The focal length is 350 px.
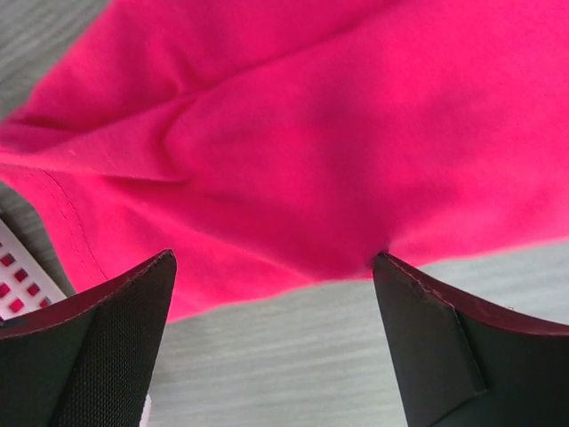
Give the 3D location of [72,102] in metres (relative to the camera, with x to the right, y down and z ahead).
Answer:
(-0.089, -0.047, 0.145)

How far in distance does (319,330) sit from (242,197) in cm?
9.4

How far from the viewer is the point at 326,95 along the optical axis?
0.129 m

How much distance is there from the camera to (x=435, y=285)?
0.104 metres

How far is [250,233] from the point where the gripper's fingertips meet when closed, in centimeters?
1.6

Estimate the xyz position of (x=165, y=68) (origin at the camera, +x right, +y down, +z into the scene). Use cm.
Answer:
(-4.7, -5.7, 13.6)

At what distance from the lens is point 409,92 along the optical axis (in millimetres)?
124

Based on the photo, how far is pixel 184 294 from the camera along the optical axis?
17.7 centimetres

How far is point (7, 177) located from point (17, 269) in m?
0.056

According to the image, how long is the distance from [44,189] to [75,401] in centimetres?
12.5

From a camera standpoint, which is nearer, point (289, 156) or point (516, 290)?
point (289, 156)

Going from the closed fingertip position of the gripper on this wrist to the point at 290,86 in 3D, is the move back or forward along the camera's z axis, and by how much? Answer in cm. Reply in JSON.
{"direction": "back", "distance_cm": 2.0}

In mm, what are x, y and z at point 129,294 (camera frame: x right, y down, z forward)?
(-45, 23, 101)

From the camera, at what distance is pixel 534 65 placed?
0.112 metres

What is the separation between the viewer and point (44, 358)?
6.4cm

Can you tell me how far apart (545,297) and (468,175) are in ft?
0.271

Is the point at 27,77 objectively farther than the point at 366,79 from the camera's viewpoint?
Yes

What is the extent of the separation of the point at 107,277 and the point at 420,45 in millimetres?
173

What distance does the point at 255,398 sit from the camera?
0.787 feet

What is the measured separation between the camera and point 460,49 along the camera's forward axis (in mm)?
114

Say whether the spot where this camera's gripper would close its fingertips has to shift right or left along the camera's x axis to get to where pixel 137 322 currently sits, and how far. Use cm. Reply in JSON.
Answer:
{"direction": "left", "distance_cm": 4.2}

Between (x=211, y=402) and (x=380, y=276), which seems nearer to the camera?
(x=380, y=276)

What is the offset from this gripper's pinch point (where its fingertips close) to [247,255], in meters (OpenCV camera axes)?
(-0.014, 0.001, 0.014)

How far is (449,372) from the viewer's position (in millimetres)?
85

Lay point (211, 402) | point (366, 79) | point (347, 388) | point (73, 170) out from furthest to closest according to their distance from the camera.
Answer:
point (211, 402) → point (347, 388) → point (73, 170) → point (366, 79)

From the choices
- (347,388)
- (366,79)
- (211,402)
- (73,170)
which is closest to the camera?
(366,79)

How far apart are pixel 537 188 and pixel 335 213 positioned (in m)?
0.075
